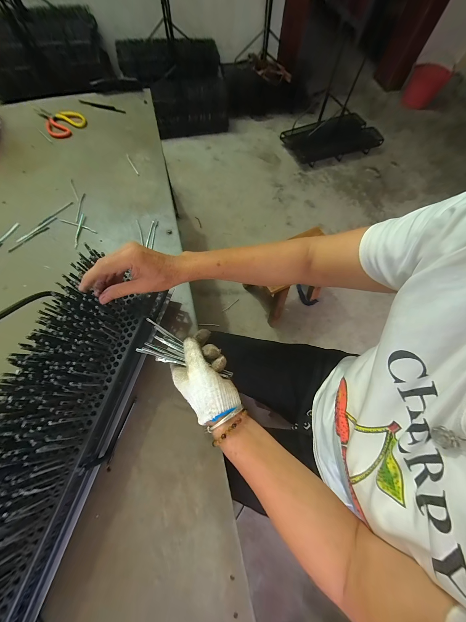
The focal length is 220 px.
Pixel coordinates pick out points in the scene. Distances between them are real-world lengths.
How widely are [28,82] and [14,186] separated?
4.084 feet

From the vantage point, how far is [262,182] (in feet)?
4.797

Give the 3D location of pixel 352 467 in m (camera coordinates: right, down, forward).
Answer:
(0.145, 0.189, 0.261)

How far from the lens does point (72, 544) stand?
0.315m

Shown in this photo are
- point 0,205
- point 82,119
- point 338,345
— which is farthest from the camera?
point 338,345

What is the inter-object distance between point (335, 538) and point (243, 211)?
137.3 cm

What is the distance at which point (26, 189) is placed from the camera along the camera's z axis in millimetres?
589

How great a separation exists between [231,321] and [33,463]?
2.715ft

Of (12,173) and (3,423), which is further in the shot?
(12,173)

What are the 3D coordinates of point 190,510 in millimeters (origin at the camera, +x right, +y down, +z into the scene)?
(-66, 308, 333)

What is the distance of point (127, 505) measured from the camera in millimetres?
335

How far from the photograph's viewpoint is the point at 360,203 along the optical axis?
139.7 centimetres

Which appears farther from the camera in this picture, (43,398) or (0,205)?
(0,205)

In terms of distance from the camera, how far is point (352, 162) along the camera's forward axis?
61.19 inches

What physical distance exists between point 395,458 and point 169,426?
31.8 cm

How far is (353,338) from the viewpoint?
1.011 meters

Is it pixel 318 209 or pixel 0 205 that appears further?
pixel 318 209

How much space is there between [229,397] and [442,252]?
0.270 m

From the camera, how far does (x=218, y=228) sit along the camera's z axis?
1.233 metres

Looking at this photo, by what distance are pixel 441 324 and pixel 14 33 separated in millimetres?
2077

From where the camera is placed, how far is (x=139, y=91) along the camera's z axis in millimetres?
805

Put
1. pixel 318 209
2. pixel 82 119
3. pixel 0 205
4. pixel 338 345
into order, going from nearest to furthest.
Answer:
1. pixel 0 205
2. pixel 82 119
3. pixel 338 345
4. pixel 318 209

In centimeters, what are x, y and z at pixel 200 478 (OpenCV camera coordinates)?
(-5.2, 27.1, 34.8)
